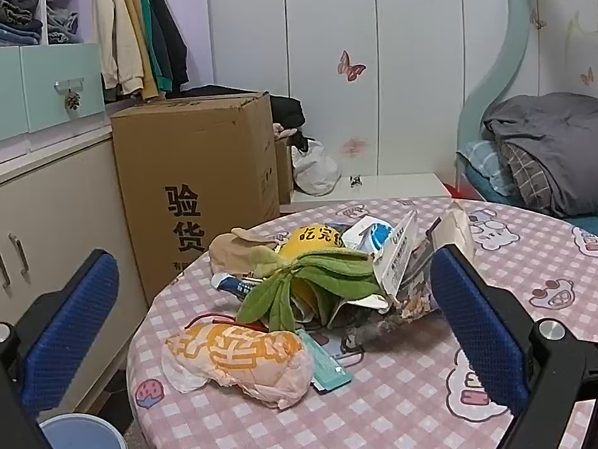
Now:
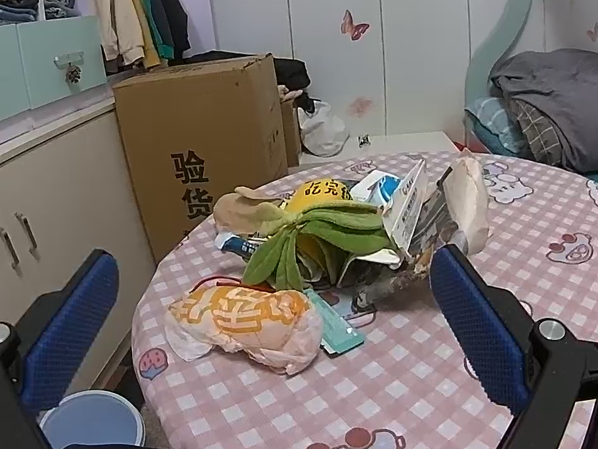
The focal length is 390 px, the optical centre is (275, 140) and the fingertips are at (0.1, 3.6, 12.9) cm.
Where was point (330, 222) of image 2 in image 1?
[323, 268]
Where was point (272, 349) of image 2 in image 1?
[265, 385]
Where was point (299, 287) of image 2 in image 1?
[292, 327]
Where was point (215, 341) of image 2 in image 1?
[211, 375]
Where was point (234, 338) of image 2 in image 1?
[229, 373]
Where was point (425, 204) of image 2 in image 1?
[414, 252]
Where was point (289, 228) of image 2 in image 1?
[284, 272]
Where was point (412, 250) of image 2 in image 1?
[400, 296]
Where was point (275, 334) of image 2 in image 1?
[269, 372]
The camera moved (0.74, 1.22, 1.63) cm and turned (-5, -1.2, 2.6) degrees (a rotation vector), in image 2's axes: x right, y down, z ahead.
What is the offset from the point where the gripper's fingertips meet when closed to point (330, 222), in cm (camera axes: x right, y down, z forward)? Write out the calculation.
In image 1: (323, 268)
Lens distortion: small
Without the rotation = (323, 268) rotated by (5, 1.2, -2.6) degrees = (335, 229)
Shift in y = 229 - 222 = 7 px, too small to triangulate
Depth by eye: about 29.7 cm
Right of the camera: about 4.3 cm
Down from the camera: about 6.4 cm
Offset = (right, down, depth) - fingertips = (4.3, 6.4, 29.7) - (0.1, 3.6, 12.9) = (4.2, 2.8, 16.8) cm
Between the fingers? no
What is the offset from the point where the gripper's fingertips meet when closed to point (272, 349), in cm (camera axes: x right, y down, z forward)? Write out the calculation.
In image 1: (265, 385)
Lens distortion: too large to triangulate
Depth by eye: about 23.2 cm
Right of the camera: about -0.2 cm
Down from the camera: about 13.8 cm
Offset = (right, down, depth) - fingertips = (-0.2, 13.8, 23.2) - (0.1, 3.6, 12.9) = (-0.3, 10.2, 10.3) cm
Between the fingers? no
